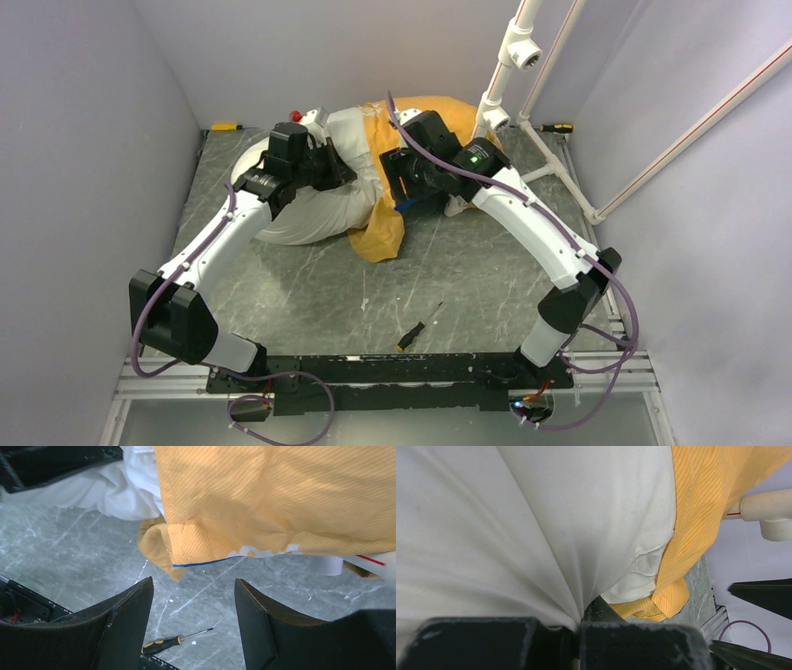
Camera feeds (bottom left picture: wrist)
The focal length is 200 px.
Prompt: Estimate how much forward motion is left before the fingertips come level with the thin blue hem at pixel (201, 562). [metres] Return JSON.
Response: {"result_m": 0.029}

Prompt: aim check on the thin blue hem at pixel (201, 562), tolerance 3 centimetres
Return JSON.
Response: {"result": true}

